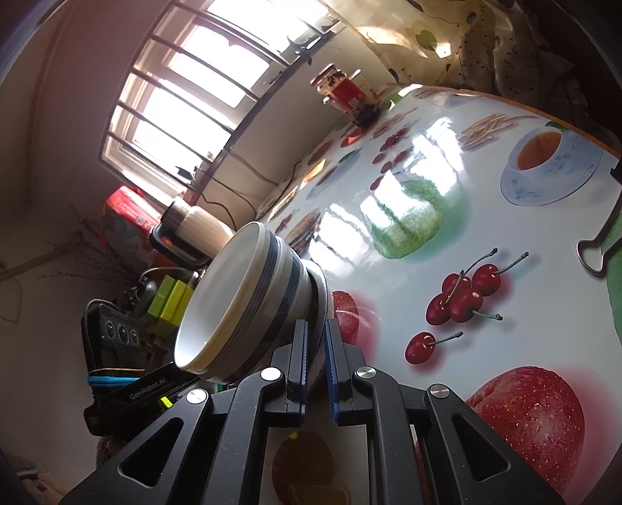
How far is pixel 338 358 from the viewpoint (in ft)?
0.28

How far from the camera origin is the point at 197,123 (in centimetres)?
63.9

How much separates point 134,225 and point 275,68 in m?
0.73

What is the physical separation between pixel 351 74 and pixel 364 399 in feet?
2.36

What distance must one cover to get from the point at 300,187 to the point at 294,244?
203 millimetres

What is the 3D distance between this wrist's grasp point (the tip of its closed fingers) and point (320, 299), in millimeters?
18

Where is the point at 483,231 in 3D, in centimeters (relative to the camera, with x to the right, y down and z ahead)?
(10.4, -1.9, 11.5)

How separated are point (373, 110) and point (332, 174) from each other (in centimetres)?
16.3

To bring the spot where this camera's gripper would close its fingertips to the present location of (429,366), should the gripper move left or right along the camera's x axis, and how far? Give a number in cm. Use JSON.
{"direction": "right", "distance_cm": 6.0}

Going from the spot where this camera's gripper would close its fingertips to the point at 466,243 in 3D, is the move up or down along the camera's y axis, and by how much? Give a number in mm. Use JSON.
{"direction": "up", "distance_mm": 49}

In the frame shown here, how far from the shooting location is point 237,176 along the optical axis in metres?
0.75

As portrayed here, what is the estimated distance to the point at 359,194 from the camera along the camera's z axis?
0.26m

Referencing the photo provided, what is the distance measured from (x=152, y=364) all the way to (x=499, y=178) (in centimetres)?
128.4

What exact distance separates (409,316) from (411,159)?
16.8 cm

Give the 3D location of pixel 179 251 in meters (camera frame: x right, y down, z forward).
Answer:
(-0.344, -0.034, 0.562)

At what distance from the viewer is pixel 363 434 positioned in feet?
0.35

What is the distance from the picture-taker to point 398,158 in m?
0.24

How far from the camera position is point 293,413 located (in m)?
0.07

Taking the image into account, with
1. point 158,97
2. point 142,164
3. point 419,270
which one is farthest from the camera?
point 142,164

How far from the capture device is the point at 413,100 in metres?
0.29

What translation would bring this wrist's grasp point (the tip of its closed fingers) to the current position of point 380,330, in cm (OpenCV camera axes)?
(4.3, 0.6, 1.5)

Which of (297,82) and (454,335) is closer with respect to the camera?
(454,335)

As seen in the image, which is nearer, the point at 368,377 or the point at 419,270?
the point at 368,377

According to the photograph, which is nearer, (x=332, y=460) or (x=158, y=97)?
(x=332, y=460)

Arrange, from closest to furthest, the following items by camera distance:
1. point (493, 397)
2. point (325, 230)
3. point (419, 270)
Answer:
point (493, 397) < point (419, 270) < point (325, 230)

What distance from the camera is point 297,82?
1.744 feet

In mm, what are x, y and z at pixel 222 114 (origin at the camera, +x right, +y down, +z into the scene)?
(-300, -512, 663)
